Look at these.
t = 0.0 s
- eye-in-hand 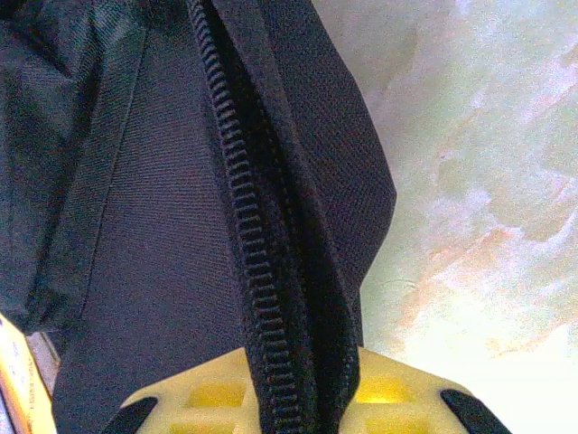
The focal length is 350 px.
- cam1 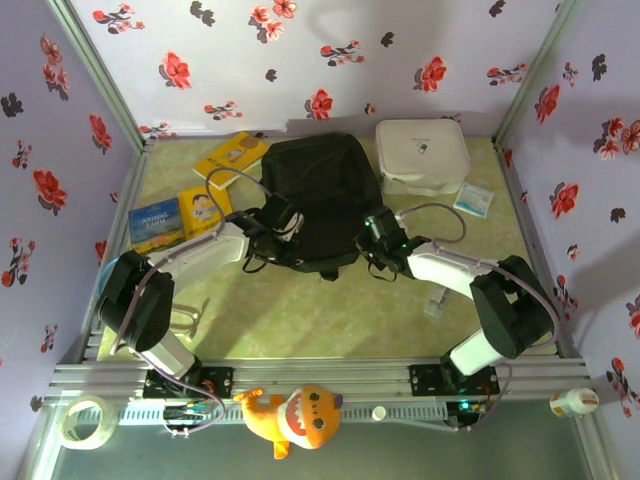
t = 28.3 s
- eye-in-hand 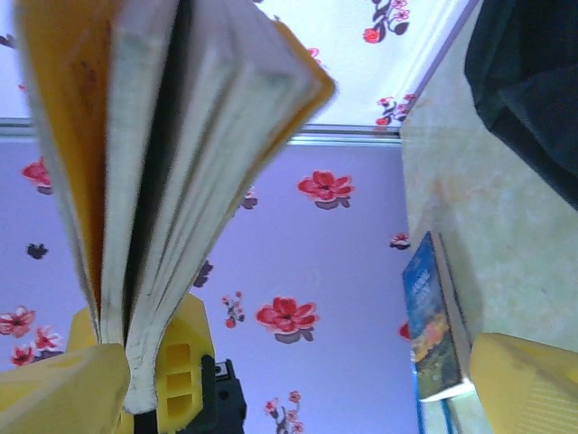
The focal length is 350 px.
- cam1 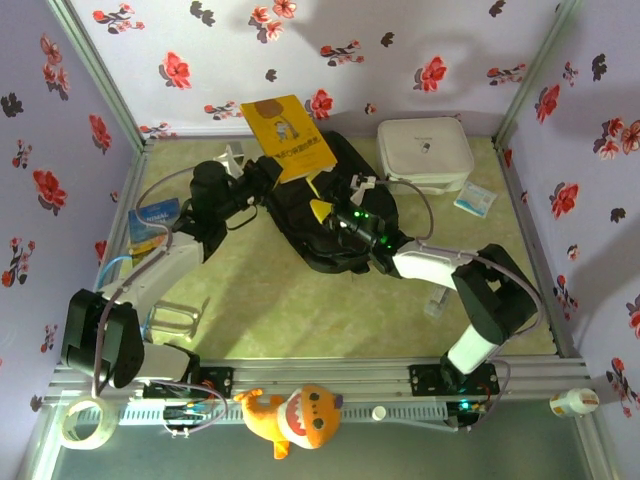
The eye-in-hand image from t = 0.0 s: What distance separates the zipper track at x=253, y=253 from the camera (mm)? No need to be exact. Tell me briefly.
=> 68 millimetres, roughly.
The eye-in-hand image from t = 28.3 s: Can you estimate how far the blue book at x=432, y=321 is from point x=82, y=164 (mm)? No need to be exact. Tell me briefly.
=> About 517 millimetres.
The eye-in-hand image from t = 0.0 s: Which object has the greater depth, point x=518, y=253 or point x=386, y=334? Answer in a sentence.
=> Point x=386, y=334 lies farther out.
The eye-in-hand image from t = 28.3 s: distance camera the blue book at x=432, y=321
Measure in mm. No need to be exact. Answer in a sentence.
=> It's roughly 494 millimetres from the lens.
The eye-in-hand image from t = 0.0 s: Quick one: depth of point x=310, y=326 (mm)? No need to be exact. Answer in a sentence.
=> It's roughly 72 millimetres from the lens.
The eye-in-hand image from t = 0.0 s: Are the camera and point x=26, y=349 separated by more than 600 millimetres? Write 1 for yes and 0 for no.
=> 0
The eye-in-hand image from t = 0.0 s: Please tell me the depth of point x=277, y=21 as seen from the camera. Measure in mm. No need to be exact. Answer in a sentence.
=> That's 111 millimetres.
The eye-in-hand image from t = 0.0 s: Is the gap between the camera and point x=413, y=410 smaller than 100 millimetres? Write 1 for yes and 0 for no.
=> 1
